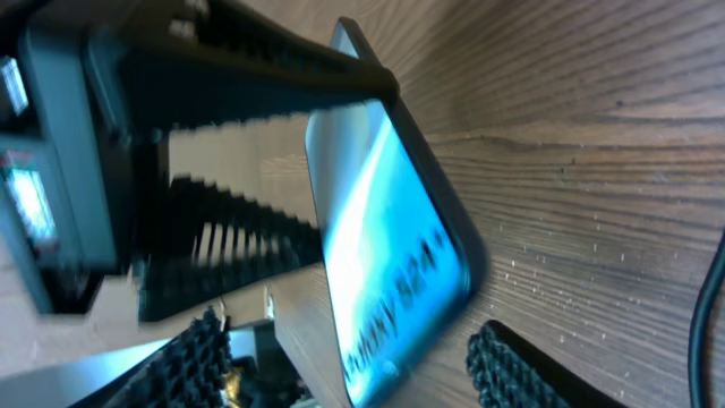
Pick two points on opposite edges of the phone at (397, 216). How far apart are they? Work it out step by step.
True span: about 7.6 cm
Edge pixels: (379, 102), (421, 356)
Apparent span = sqrt((421 - 379)^2 + (356 - 102)^2) = 257 px
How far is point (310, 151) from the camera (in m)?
0.202
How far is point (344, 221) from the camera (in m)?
0.138
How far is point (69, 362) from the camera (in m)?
0.724
